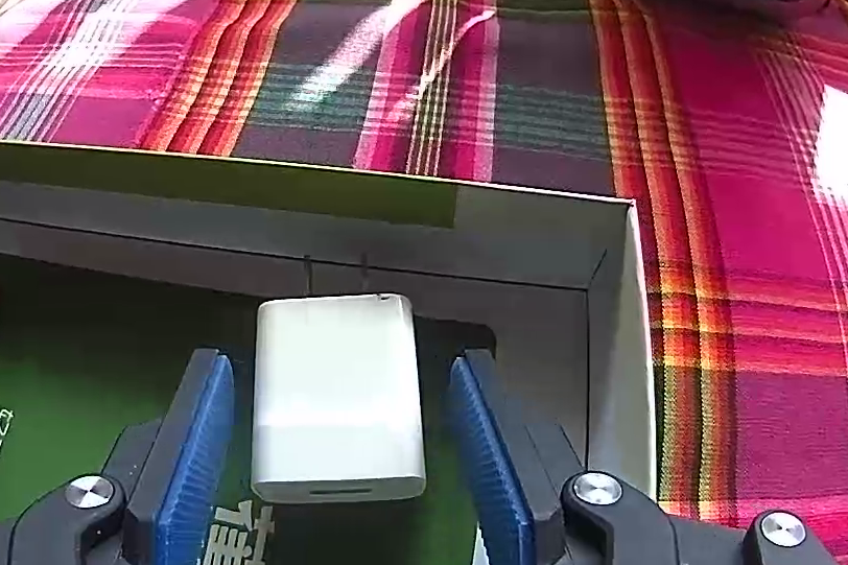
<question>The white charger at column 336, row 384 less wide than 7 cm? (yes/no)</question>
<answer>yes</answer>
<question>Depth of the white charger at column 336, row 384 from the viewer? No need to be exact.</question>
<answer>about 12 cm</answer>
